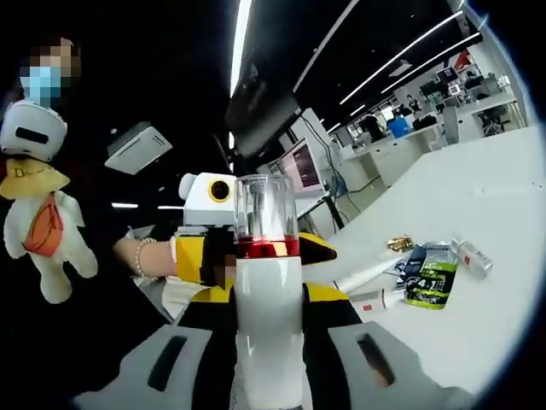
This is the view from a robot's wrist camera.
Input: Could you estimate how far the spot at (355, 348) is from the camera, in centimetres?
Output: Approx. 4.4 cm.
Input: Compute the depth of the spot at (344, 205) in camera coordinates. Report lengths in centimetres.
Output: Approx. 329.2 cm.
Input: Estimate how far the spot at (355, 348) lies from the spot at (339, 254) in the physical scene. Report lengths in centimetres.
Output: Approx. 48.6 cm.
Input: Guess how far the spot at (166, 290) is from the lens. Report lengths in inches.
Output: Approx. 23.7 in.
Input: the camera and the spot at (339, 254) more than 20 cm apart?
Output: Yes.
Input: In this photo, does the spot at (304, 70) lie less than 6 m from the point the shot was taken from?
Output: Yes.
